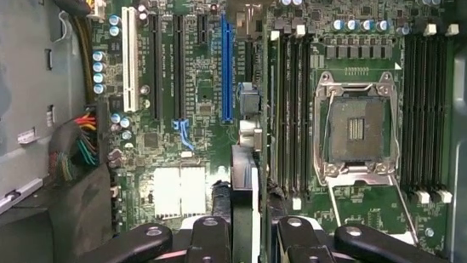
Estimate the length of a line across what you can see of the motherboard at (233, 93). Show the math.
Physical span ≈ 31.6 cm
Edges: (94, 90), (449, 100)
Span in pixels = √((449 - 94)² + (100 - 90)²) = 355 px
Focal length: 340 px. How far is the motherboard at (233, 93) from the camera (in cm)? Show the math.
Distance = focal length · physical span / span in pixels = 340 · 31.6 / 355 = 30.3 cm
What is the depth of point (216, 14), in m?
0.289
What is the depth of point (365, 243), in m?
0.092
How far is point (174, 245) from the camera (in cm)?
9.9
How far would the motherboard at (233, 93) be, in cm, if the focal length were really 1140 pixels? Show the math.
Distance = focal length · physical span / span in pixels = 1140 · 31.6 / 355 = 101.5 cm
